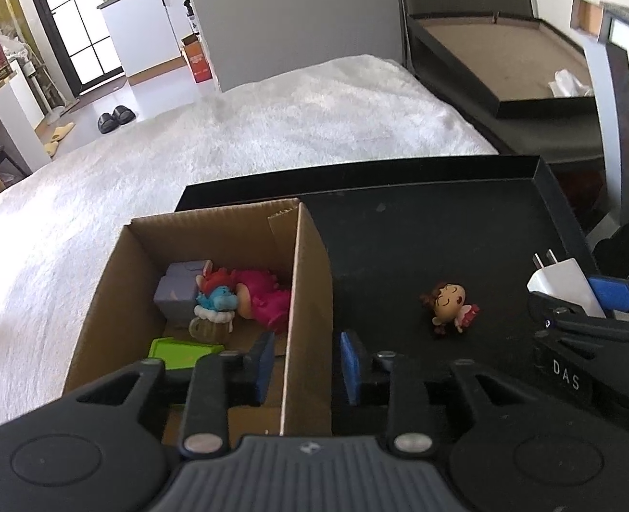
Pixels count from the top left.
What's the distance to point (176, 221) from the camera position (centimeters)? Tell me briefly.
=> The camera sees point (176, 221) at a depth of 26.0 cm.
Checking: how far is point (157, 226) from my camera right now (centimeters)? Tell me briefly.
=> The distance from the camera to point (157, 226) is 26.4 cm.
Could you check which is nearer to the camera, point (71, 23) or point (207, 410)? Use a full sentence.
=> Of point (71, 23) and point (207, 410), the lower depth value goes to point (207, 410).
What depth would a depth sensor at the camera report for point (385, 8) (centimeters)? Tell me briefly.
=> The depth of point (385, 8) is 133.2 cm.
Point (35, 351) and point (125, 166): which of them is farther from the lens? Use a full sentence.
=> In terms of distance to the camera, between point (35, 351) and point (125, 166) the larger belongs to point (125, 166).
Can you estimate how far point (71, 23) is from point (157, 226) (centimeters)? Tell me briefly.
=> Straight-line distance, point (157, 226) to point (71, 23): 322.1 cm.
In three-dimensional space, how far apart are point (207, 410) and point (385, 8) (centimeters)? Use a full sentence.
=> In the real scene, point (207, 410) and point (385, 8) are separated by 175.2 cm, point to point.
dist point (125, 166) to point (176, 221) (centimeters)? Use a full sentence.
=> Measured in 3D, the distance from point (125, 166) to point (176, 221) is 38.4 cm.
